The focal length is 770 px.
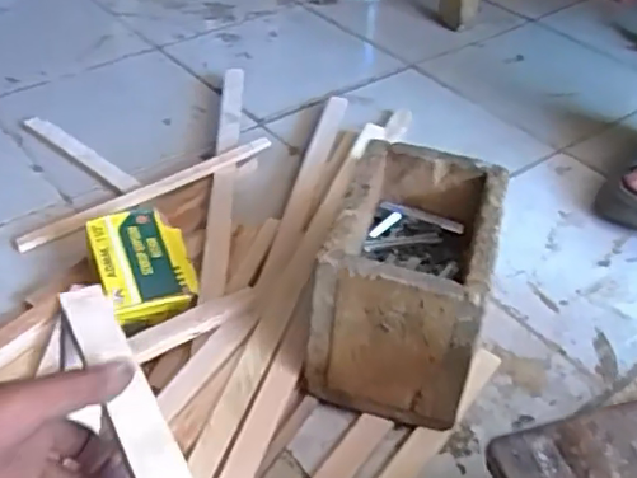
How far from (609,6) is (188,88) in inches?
31.00

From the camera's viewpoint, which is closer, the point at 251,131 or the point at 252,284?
the point at 252,284

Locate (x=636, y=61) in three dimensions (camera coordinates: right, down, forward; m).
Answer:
(0.501, -0.280, 1.219)

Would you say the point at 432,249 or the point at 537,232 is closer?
the point at 432,249

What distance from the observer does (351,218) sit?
25.16 inches

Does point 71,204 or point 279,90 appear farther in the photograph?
point 279,90

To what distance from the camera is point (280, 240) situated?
2.783 feet

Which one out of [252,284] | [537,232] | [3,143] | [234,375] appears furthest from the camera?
[3,143]

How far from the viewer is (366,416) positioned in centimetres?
70.0

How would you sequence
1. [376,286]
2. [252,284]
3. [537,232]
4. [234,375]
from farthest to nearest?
[537,232] > [252,284] > [234,375] > [376,286]

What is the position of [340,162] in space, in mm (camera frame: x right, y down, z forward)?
(28, -100, 999)

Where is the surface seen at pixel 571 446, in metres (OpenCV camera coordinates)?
(0.140, 0.115, 0.426)

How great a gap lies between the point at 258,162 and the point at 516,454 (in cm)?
65.6

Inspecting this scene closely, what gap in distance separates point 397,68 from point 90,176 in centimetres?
51.6

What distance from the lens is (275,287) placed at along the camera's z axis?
76.8cm

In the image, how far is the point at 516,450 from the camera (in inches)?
16.57

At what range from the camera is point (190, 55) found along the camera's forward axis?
124.1 centimetres

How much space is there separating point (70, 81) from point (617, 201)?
794 millimetres

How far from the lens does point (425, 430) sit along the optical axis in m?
0.696

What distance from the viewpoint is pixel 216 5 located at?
1378 millimetres

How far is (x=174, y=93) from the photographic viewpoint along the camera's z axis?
1.136 m

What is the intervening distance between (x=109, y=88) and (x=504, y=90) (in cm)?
60.0

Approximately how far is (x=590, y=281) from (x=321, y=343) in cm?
36.7
